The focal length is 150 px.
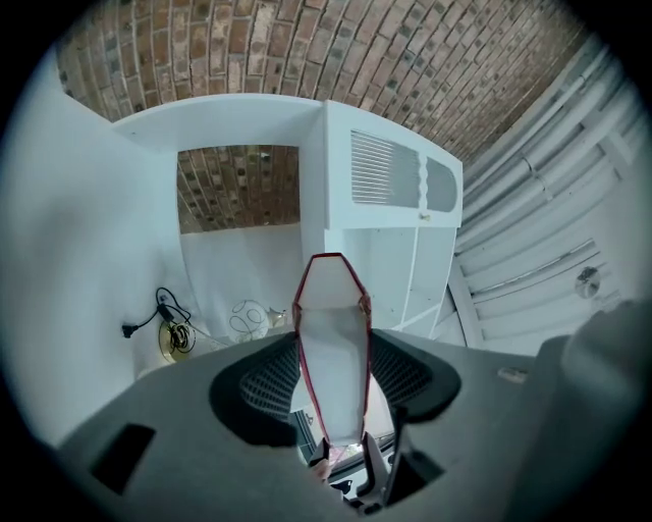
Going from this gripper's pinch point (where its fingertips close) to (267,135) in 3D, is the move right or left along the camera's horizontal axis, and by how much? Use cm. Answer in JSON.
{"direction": "left", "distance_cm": 19.3}

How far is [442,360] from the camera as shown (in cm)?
4.8

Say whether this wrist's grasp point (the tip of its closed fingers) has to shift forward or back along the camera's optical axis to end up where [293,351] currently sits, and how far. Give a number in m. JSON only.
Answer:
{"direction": "back", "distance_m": 0.021}

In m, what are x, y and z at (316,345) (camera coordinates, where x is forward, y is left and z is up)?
(0.096, 0.008, -0.059)

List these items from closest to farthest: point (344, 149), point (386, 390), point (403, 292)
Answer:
point (386, 390) < point (344, 149) < point (403, 292)

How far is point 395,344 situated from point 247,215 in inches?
40.49

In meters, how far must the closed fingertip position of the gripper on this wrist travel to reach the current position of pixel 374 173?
0.373

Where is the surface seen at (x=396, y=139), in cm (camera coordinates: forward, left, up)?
(34.3, -19.0, 33.2)

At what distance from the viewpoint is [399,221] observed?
1.336ft

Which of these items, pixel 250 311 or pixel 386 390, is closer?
pixel 386 390

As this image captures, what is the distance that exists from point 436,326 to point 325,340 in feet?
4.990

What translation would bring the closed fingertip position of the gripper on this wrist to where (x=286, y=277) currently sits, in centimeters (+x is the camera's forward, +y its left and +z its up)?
(83.3, 27.0, -6.9)

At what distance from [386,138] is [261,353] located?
491 millimetres

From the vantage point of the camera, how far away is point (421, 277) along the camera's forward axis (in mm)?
767

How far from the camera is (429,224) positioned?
468 millimetres

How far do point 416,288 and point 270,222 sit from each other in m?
1.017

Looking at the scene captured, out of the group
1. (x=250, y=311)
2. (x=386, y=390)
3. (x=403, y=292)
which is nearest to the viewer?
(x=386, y=390)

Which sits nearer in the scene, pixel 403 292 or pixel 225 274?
pixel 403 292

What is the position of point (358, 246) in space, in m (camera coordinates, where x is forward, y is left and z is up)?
(0.685, -0.134, 0.055)

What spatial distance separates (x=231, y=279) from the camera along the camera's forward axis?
0.837 meters

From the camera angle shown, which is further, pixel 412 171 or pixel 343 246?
pixel 343 246

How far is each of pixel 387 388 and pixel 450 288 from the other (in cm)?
176.8

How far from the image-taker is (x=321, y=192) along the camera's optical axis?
1.111 ft

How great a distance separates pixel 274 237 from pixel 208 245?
0.455 metres

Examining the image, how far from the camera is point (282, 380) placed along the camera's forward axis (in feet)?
0.240

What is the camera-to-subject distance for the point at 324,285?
0.353 feet

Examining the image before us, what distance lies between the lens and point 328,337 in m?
0.096
